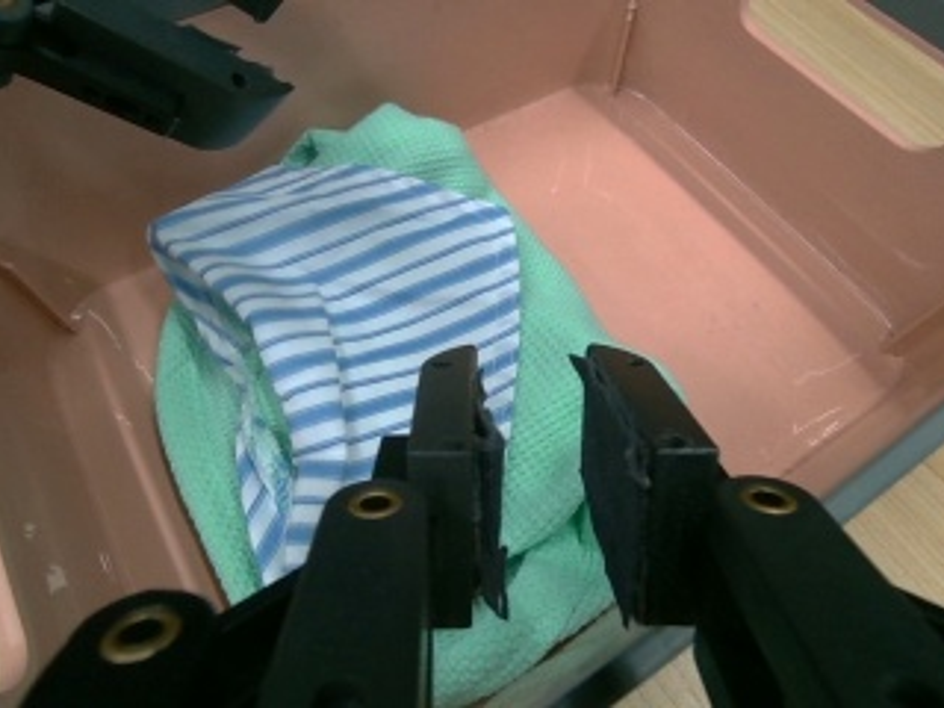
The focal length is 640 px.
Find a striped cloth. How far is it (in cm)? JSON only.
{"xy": [340, 266], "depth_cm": 19.4}
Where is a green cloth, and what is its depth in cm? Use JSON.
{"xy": [405, 143], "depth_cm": 20.1}
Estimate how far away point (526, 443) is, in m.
0.171
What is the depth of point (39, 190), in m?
0.186
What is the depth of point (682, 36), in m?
0.240
